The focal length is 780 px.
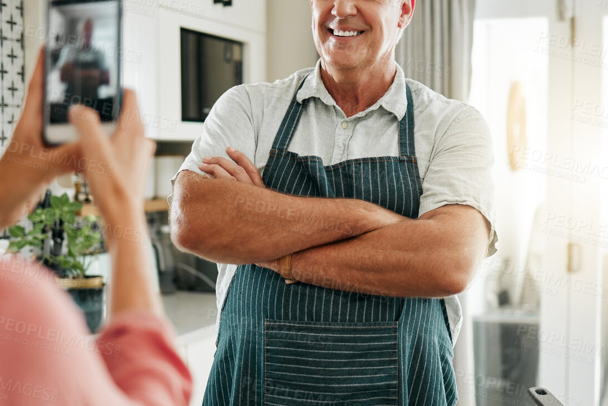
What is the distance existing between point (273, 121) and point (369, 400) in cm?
61

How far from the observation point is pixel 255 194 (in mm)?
1502

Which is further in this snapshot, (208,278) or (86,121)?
(208,278)

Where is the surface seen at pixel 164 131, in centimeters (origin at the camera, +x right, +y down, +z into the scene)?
(-47, -24, 266)

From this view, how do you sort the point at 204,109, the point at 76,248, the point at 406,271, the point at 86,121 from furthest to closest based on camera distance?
1. the point at 204,109
2. the point at 76,248
3. the point at 406,271
4. the point at 86,121

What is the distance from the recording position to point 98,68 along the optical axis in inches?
27.6

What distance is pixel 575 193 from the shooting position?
3137 mm

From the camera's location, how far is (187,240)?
1.53 meters

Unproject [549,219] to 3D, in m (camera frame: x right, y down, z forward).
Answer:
(0.99, 0.07, 3.18)

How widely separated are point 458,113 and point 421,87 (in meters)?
0.12

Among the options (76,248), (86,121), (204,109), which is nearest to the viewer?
(86,121)

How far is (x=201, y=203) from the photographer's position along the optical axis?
1.53m

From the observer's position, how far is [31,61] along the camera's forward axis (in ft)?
8.87

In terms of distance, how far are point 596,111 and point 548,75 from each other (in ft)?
0.76

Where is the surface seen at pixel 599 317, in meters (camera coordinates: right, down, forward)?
(1.19, 0.46, 3.14)

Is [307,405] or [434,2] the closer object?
[307,405]

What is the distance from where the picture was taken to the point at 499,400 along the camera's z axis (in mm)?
3261

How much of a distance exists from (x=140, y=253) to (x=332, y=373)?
0.94 m

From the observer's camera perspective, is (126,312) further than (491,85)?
No

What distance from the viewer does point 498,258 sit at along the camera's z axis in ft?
10.8

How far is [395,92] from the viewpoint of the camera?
5.48ft

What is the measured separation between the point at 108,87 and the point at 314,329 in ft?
2.88

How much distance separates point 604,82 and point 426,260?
2030mm
